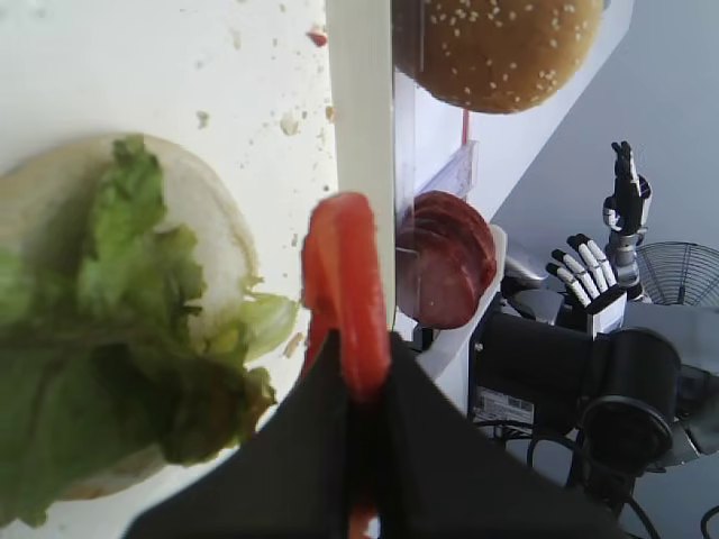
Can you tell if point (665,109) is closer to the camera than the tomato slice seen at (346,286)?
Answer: No.
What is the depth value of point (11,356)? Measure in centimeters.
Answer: 10 cm.
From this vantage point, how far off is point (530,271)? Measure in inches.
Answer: 47 in.
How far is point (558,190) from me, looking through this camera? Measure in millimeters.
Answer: 1839 mm.
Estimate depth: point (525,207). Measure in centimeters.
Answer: 193 cm.
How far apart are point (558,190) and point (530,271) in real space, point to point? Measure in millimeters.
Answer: 747 mm.
